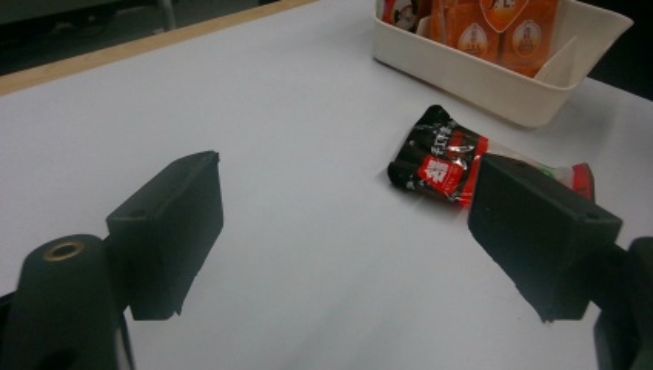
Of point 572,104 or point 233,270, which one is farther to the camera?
point 572,104

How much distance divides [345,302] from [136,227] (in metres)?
0.152

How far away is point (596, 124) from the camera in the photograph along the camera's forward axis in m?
0.369

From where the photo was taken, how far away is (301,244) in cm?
22.2

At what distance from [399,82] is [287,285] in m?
0.278

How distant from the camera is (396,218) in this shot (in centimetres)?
24.7

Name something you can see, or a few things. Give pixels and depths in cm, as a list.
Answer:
- packet (435, 159): 28.4 cm
- cream tray (495, 85): 32.9 cm

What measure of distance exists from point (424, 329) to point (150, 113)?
0.282m

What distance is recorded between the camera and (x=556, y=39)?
376 millimetres

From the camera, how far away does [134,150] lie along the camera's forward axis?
26.6cm

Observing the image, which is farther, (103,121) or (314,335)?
(103,121)

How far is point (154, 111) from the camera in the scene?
30.2cm

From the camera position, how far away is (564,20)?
370 mm

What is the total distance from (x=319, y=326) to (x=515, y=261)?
132 millimetres

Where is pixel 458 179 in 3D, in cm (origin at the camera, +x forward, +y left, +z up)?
(26.4, -10.4, 0.5)

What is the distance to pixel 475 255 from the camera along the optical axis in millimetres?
231

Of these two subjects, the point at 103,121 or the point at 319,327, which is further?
the point at 103,121

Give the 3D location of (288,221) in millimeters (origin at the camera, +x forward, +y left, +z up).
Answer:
(234, 26, -25)
